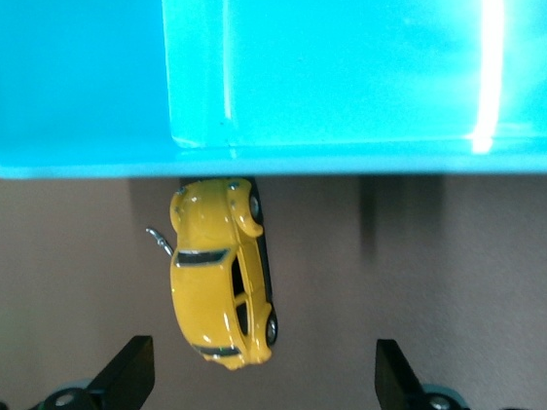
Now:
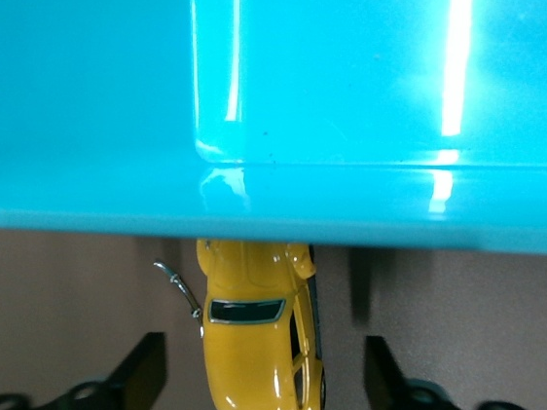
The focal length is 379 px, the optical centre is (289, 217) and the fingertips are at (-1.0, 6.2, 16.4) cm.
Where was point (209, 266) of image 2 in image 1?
[178, 225]
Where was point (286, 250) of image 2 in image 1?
[232, 213]
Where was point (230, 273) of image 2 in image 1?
[192, 230]
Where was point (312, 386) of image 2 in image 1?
[257, 321]
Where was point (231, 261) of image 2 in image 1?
[192, 221]
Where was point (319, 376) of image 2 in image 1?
[265, 314]
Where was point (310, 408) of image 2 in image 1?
[258, 340]
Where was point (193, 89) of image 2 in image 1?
[167, 89]
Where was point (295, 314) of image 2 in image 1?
[239, 259]
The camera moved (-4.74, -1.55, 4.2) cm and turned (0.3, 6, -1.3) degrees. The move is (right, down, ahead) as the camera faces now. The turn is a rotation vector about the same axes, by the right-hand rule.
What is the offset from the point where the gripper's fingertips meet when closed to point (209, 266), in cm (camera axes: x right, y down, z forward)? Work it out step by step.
Same point in image 1: (178, 225)
Lens distortion: small
Corrected for the turn = (178, 225) rotated by (-0.3, -6, 1.3) degrees = (133, 224)
Shift in x = 133 − 209 = -76 px
Pixels from centre = 133 − 289 = -156 px
Depth = (focal length × move right − pixels from centre × move ahead) ÷ shift = (379 × (-4.74) − (-156) × 4.2) ÷ (-76) = (-1796.46 − (-655.2)) ÷ (-76) = -1141.26 ÷ (-76) = 15.0 cm
Right of the camera = (x − centre x) × depth ÷ focal length = (209 − 289) × 15.0 ÷ 379 = -3.2 cm
Down from the camera = (y − centre y) × depth ÷ focal length = (266 − 217) × 15.0 ÷ 379 = 1.9 cm
Offset = (right, down, depth) − fingertips = (-3.2, 1.9, 15.0) − (-1.0, 6.2, 16.4) = (-2.2, -4.3, -1.4) cm
If I closed now, would that point be between the fingertips? no
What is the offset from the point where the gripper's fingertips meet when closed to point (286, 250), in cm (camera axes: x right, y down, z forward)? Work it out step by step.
Same point in image 1: (232, 213)
Lens distortion: small
Corrected for the turn = (232, 213) rotated by (-0.3, -6, 1.3) degrees = (191, 213)
Shift in x = 191 − 286 = -95 px
Pixels from centre = 191 − 289 = -98 px
Depth = (focal length × move right − pixels from centre × move ahead) ÷ shift = (379 × (-4.74) − (-98) × 4.2) ÷ (-95) = (-1796.46 − (-411.6)) ÷ (-95) = -1384.86 ÷ (-95) = 14.6 cm
Right of the camera = (x − centre x) × depth ÷ focal length = (286 − 289) × 14.6 ÷ 379 = -0.1 cm
Down from the camera = (y − centre y) × depth ÷ focal length = (250 − 217) × 14.6 ÷ 379 = 1.3 cm
Offset = (right, down, depth) − fingertips = (-0.1, 1.3, 14.6) − (-1.0, 6.2, 16.4) = (0.9, -4.9, -1.8) cm
If I closed now, would that point be between the fingertips? no
